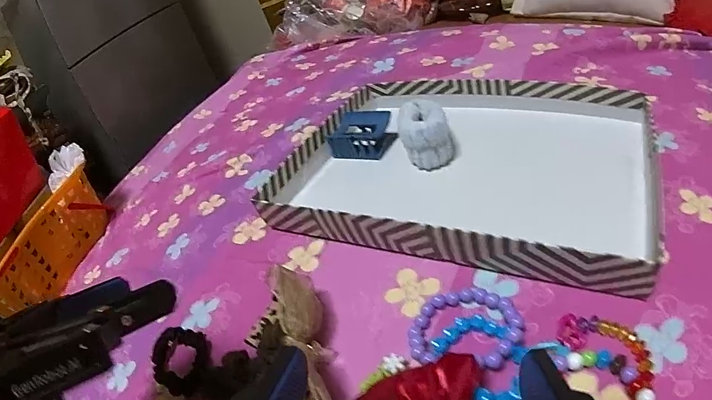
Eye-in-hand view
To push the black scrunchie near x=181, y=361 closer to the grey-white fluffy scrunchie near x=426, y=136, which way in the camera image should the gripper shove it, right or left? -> Right.
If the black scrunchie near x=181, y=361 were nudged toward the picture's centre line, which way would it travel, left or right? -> Right.
